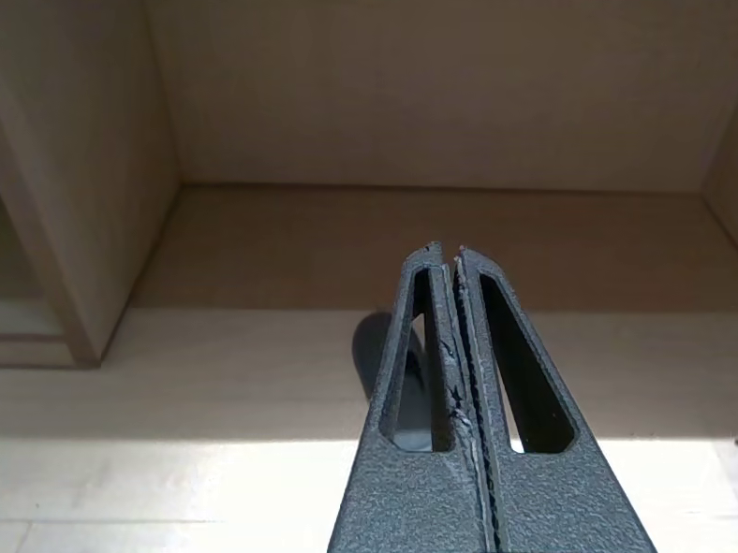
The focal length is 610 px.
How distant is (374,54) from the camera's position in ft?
3.775

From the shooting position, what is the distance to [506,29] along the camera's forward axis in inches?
43.79

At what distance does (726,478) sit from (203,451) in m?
0.718

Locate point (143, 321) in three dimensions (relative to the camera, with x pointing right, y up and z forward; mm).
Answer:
(-372, -75, 1027)

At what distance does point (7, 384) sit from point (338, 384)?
1.625 ft

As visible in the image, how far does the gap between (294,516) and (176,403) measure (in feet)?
0.849

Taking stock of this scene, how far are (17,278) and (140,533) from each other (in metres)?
0.484

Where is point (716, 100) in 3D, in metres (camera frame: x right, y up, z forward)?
(0.700, 0.354, 1.174)

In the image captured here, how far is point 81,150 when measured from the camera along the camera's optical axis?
0.885m

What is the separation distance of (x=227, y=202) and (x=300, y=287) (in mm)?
311

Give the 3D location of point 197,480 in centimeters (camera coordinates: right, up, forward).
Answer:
(-22.6, -27.0, 81.0)

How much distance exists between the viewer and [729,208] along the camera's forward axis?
1203 mm

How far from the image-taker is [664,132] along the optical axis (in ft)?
4.012

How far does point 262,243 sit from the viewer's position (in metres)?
1.179

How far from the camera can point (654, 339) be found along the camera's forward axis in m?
0.985

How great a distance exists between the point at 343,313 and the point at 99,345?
15.08 inches

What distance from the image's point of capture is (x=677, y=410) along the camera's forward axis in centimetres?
87.7

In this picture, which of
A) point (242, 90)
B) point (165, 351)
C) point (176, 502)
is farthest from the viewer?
point (242, 90)

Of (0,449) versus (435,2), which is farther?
(435,2)

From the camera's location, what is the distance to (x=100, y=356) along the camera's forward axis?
3.130 feet

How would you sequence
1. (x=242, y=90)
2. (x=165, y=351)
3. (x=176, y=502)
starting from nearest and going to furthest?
(x=176, y=502) → (x=165, y=351) → (x=242, y=90)

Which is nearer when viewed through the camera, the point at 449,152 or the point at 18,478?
the point at 18,478

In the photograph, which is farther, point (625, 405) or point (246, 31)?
point (246, 31)
